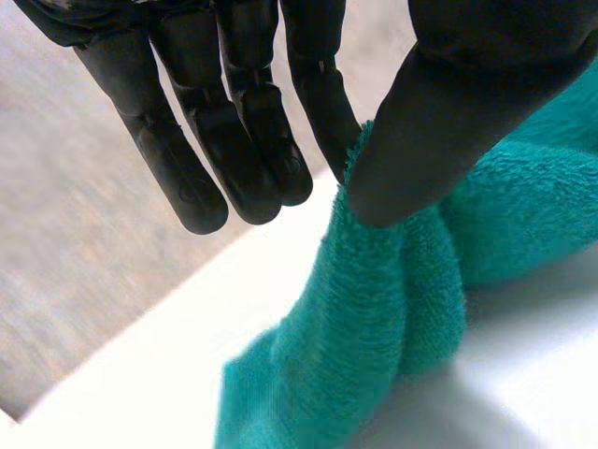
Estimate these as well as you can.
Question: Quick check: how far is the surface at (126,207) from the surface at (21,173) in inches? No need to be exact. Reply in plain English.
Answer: The distance separating the surface at (126,207) and the surface at (21,173) is roughly 6in.

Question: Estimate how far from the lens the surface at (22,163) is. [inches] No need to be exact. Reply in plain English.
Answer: From where the picture was taken, the surface at (22,163) is about 22in away.

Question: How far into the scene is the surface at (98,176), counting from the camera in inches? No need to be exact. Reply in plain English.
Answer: The range from the camera to the surface at (98,176) is 24in.

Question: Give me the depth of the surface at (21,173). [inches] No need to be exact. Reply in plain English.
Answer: From the viewpoint of this photo, the surface at (21,173) is 22in away.

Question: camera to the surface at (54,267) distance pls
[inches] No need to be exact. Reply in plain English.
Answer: Looking through the camera, the surface at (54,267) is about 23in away.

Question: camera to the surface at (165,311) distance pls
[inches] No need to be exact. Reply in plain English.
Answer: The range from the camera to the surface at (165,311) is 24in.

